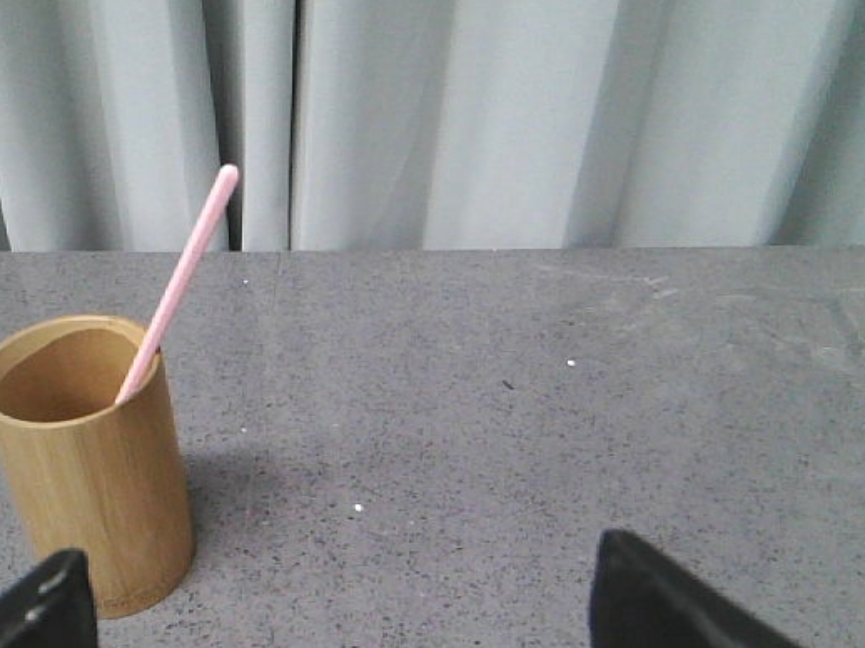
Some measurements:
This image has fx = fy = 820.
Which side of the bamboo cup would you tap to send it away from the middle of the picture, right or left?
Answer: Right.
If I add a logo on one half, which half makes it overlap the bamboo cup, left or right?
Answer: Left.
